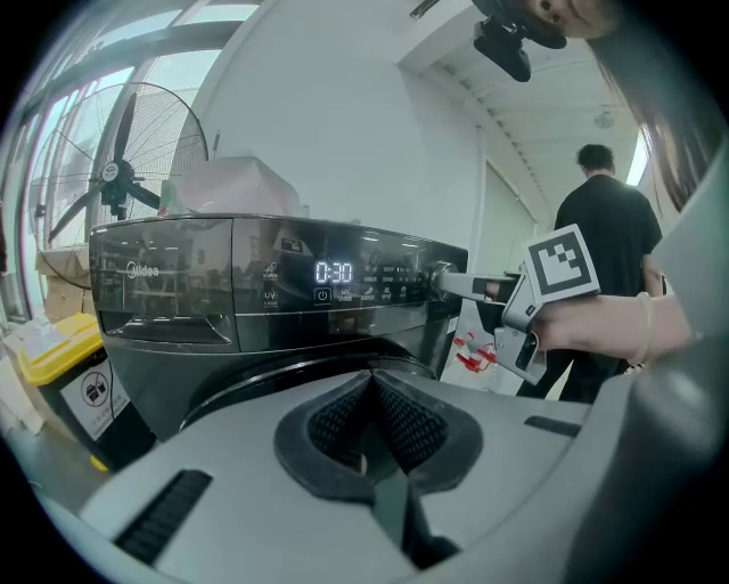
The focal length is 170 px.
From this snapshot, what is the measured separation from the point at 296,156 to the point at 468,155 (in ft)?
5.20

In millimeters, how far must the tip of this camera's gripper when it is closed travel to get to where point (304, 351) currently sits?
103

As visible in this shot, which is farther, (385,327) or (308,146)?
(308,146)

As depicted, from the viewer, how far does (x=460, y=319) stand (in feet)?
4.31

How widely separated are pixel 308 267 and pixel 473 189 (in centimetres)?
192.2

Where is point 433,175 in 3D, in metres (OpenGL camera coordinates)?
(0.506, 0.874, -1.114)

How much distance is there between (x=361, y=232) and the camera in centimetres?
18.3

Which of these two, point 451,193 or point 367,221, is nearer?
point 367,221

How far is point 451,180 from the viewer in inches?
48.07

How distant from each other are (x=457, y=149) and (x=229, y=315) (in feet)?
6.20

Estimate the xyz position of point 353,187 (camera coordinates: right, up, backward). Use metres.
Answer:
(-0.072, 0.574, -0.877)

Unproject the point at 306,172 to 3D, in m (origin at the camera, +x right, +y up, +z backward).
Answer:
(-0.300, 0.592, -0.743)

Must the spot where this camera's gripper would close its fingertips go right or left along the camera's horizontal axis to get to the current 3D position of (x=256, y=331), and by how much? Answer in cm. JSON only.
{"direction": "left", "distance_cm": 11.6}

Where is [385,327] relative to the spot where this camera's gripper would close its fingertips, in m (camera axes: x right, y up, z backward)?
(0.018, 0.003, -0.117)

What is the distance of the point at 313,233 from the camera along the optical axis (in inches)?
6.21

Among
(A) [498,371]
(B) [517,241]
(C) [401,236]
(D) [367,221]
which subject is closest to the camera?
(C) [401,236]

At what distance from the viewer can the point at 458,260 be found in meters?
0.29

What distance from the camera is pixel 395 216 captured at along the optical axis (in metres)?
1.06

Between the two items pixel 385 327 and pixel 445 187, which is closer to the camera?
pixel 385 327

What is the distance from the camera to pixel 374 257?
0.20 m

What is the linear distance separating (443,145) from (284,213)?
1.57 metres

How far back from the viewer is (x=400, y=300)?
23.0 cm

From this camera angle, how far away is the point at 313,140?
70.1cm

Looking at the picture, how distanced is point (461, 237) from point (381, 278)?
63.00 inches

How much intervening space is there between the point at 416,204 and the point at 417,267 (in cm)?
107.8

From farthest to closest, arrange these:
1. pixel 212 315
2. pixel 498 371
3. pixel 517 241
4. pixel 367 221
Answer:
pixel 517 241, pixel 367 221, pixel 498 371, pixel 212 315

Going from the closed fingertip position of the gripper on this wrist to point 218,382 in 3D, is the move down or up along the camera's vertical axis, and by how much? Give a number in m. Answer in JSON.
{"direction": "down", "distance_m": 0.044}
